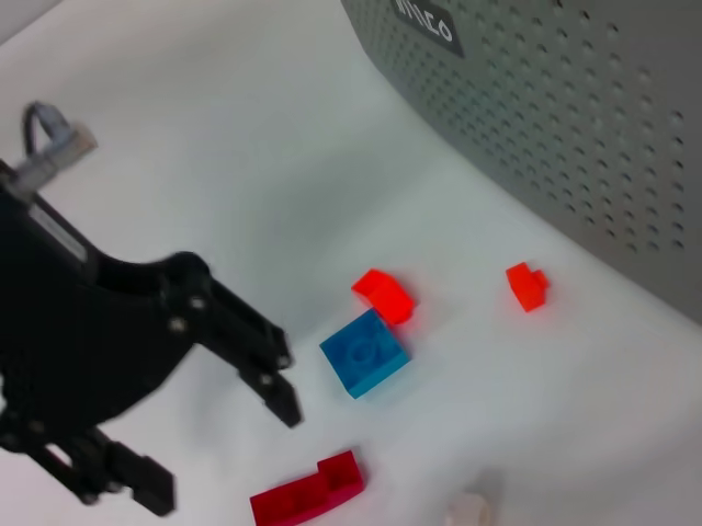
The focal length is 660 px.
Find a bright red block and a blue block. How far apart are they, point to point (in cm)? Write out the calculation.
Bright red block: pixel (384, 294), depth ≈ 31.9 cm
Blue block: pixel (364, 351), depth ≈ 31.3 cm
Gap in the image plane ≈ 2.8 cm
Depth gap = 31.9 − 31.3 = 0.6 cm
Straight-line distance = √(gap in the image plane² + depth gap²) = √(2.8² + 0.6²) = 2.9 cm
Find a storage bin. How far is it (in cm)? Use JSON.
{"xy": [570, 122], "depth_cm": 22.8}
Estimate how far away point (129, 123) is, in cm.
51.1
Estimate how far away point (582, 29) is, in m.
0.19
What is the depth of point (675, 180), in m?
0.20
